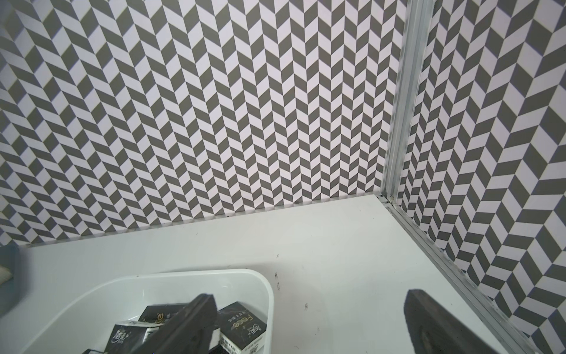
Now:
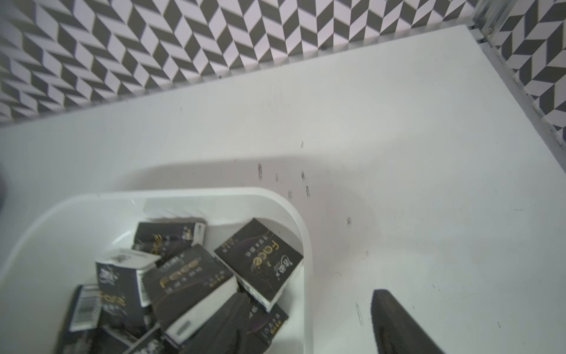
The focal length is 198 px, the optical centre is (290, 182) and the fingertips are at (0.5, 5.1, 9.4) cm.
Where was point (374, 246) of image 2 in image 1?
[324, 324]
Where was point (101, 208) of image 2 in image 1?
[127, 291]
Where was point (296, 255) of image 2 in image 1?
[263, 325]
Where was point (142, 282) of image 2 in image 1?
[146, 339]
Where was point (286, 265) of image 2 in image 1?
[256, 329]
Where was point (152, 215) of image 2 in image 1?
[158, 302]
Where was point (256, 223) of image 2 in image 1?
[238, 304]
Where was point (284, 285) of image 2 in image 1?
[254, 343]
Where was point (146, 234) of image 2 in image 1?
[151, 314]
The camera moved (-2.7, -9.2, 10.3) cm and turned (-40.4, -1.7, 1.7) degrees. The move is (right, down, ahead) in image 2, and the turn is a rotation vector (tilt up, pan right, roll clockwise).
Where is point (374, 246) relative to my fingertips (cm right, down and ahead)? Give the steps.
Same point in image 1: (324, 324)
Lens distortion: small
With the camera's turn undone = (324, 324) rotated by (40.4, 1.7, -1.7) degrees = (325, 165)
Parallax in y = 165 - 246 = -81 px
Pixels from centre = 165 - 182 = -17 px
Depth = (focal length * move down - pixels from centre * move ahead) / parallax = (198 * (-9.2) - (-17) * 10.3) / (-81) = (-1821.6 - (-175.1)) / (-81) = -1646.5 / (-81) = 20.3 cm
Right of the camera ~ 8.6 cm
Down from the camera ~ 6.1 cm
From the fingertips = (right, down, depth) - fingertips = (8.6, 6.1, 20.3) - (0.5, 5.1, 9.4) = (8.1, 1.0, 10.9) cm
If I closed now, would that point be between the fingertips? no
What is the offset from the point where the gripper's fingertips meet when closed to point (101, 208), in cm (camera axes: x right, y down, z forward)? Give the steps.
Same point in image 1: (127, 291)
Lens distortion: small, but non-square pixels can throw off triangulation
Depth ~ 20.1 cm
Right of the camera ~ -19.3 cm
Down from the camera ~ 2.4 cm
From the fingertips = (right, down, depth) - fingertips = (-19.3, 2.4, 20.1) - (0.5, 5.1, 9.4) = (-19.8, -2.7, 10.7) cm
If I closed now, would that point be between the fingertips? no
